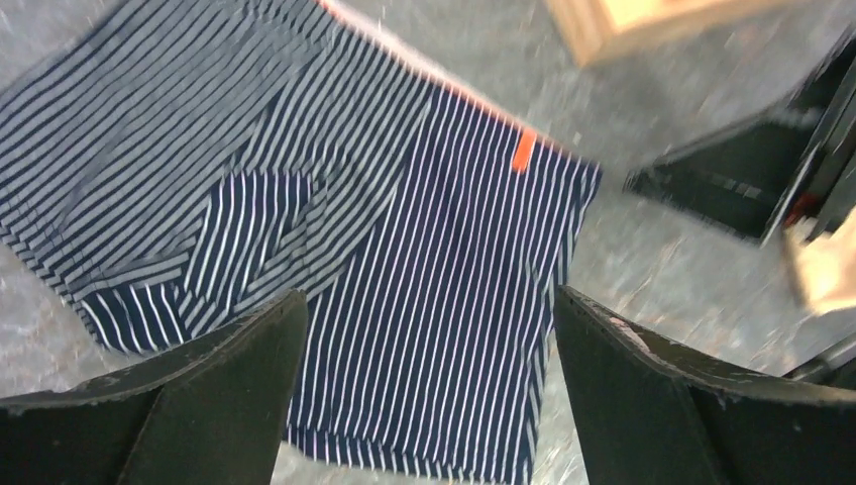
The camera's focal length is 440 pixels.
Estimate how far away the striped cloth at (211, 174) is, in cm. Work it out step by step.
Physical size: about 35.8 cm
Opposite edges: (26, 75), (544, 353)
Size in pixels = sqrt((544 - 26)^2 + (353 - 75)^2) = 588 px
Depth = focal length * physical size / size in pixels = 440 * 35.8 / 588 = 26.8 cm
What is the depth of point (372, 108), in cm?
29.6
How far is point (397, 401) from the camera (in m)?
0.263
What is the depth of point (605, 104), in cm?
33.8
